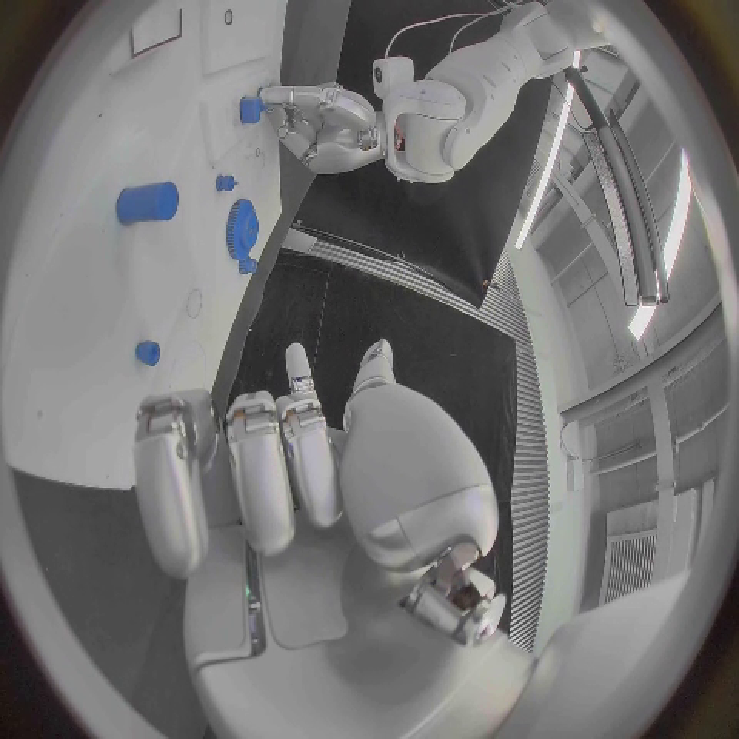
The surface at (408, 330) lies at roughly 33 inches from the camera.
The surface at (240, 194) is at a depth of 8 inches.
Going straight from the surface at (240, 194) to the surface at (408, 330) covers 29 inches.
From where the picture was taken, the surface at (501, 531) is about 29 inches away.
In this photo, of the surface at (379, 300) and the surface at (227, 188), the more distant one is the surface at (379, 300).
Straight-line distance, the surface at (379, 300) to the surface at (439, 362): 13 inches.
